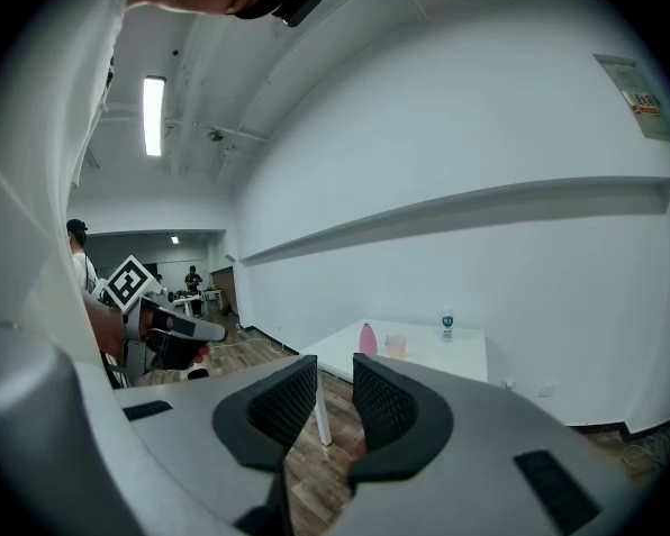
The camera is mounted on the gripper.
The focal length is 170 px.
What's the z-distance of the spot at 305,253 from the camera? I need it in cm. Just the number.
185

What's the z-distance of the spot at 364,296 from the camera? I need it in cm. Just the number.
132

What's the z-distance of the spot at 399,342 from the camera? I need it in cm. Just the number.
64

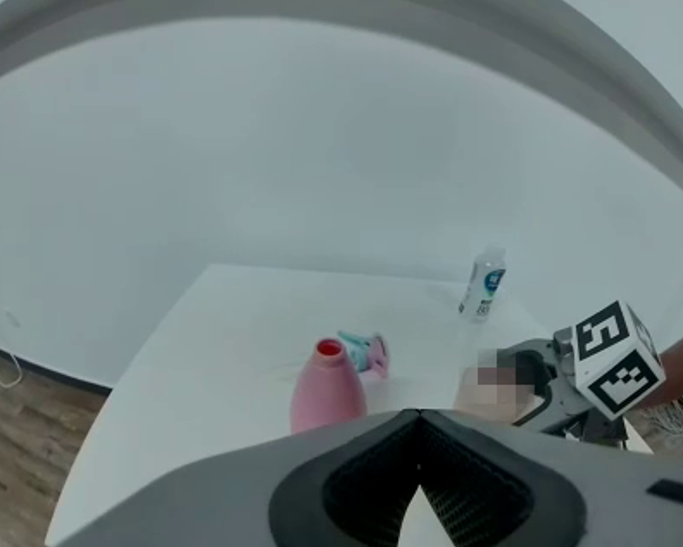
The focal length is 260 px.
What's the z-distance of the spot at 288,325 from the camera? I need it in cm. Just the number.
48

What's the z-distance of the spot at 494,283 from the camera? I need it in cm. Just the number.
46

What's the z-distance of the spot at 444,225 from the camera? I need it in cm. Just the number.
64

